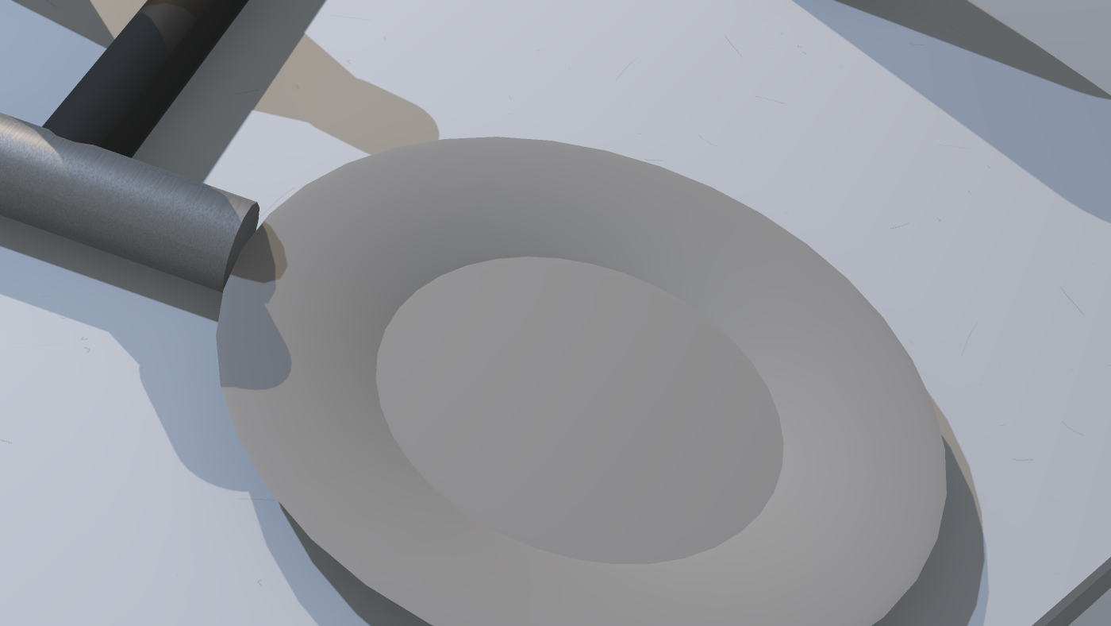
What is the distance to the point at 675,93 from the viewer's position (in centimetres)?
62.6

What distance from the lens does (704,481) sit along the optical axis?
0.48 metres

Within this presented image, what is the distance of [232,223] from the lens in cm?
48.0

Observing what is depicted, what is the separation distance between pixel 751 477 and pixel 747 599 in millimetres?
51

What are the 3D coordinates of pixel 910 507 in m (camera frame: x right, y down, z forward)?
(0.097, 0.053, 0.481)

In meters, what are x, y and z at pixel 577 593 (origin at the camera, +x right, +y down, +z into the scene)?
(0.005, 0.069, 0.434)

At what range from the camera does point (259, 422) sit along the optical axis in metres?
0.45

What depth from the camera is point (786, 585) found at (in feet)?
1.48

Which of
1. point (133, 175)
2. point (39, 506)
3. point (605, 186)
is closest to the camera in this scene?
point (39, 506)

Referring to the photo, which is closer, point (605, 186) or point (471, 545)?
point (471, 545)

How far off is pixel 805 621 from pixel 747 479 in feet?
0.18

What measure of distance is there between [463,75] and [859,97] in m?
0.15

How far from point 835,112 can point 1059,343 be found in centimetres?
12.4

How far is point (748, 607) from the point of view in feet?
1.45

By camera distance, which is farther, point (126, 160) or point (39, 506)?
point (126, 160)

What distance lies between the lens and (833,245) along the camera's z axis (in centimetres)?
58.3

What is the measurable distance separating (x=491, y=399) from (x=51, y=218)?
0.13 meters

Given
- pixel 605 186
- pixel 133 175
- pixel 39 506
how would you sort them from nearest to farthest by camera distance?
pixel 39 506 < pixel 133 175 < pixel 605 186

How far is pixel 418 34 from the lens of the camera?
2.012 ft

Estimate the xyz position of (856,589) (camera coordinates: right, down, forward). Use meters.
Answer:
(0.077, 0.071, 0.454)

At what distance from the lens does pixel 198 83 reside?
0.56m

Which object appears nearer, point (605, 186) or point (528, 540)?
point (528, 540)

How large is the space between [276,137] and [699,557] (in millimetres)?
195
